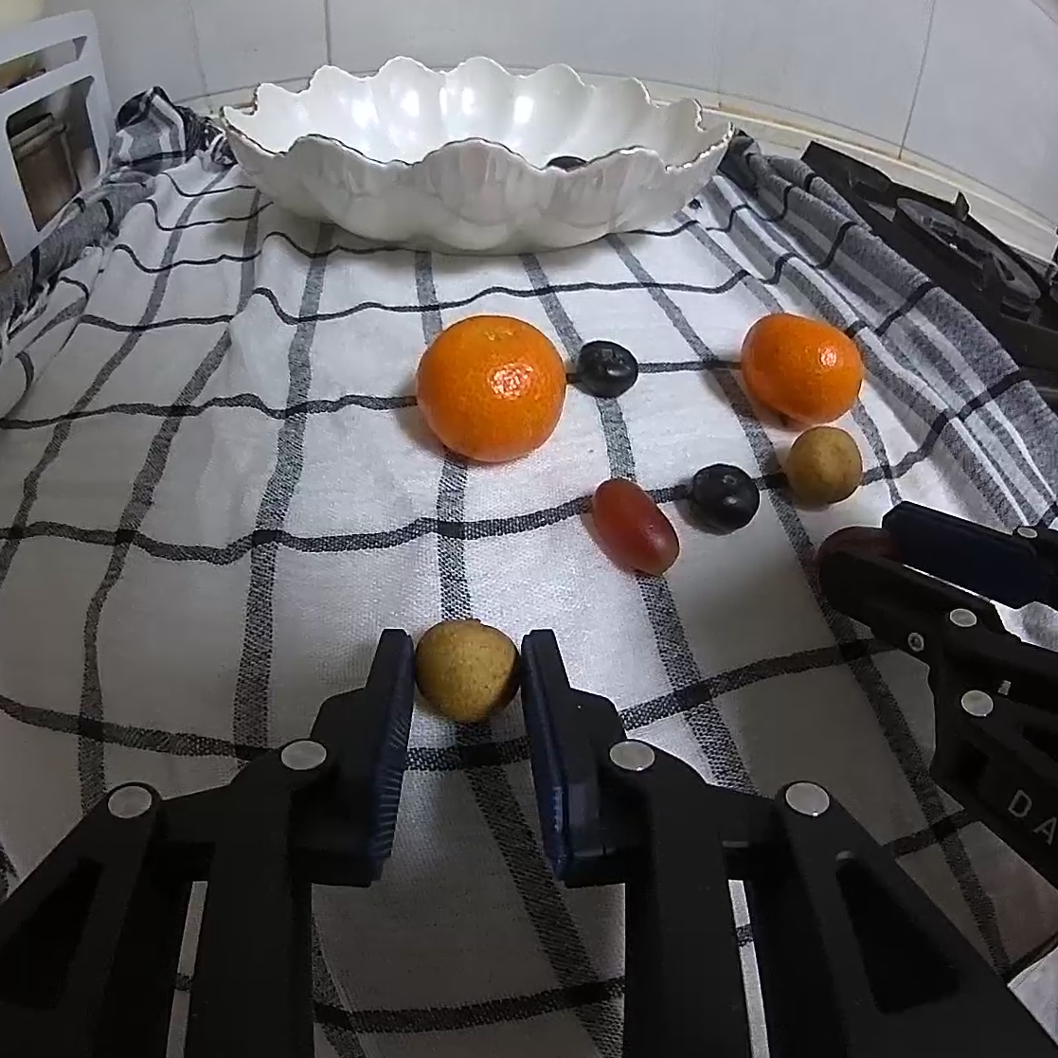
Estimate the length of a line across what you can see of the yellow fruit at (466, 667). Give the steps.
Actual size: about 2.1 cm
Edge pixels: (466, 620), (466, 722)
Apparent size = 722 - 620 = 102 px
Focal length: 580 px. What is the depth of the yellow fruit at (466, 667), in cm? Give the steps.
Depth = focal length * actual size / apparent size = 580 * 2.1 / 102 = 11.9 cm
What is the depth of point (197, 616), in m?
0.140
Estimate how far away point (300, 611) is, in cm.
14.2
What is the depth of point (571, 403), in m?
0.196
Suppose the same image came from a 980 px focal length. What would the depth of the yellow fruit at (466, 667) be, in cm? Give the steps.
Depth = focal length * actual size / apparent size = 980 * 2.1 / 102 = 20.2 cm
